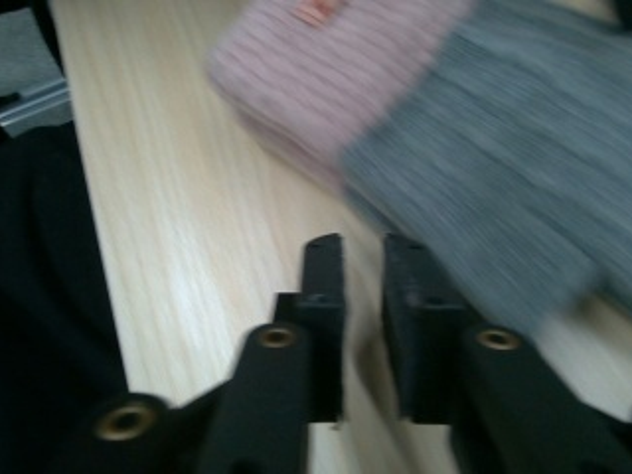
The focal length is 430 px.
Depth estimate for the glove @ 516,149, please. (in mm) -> Approximately 129 millimeters
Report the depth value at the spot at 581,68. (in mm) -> Approximately 137 millimeters
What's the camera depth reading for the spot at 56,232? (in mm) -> Approximately 232 millimeters
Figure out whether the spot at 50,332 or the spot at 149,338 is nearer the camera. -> The spot at 149,338
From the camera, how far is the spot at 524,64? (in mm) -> Approximately 140 millimeters
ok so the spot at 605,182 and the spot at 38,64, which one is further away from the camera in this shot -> The spot at 38,64
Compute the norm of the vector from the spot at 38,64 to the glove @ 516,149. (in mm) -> Approximately 1171 millimeters
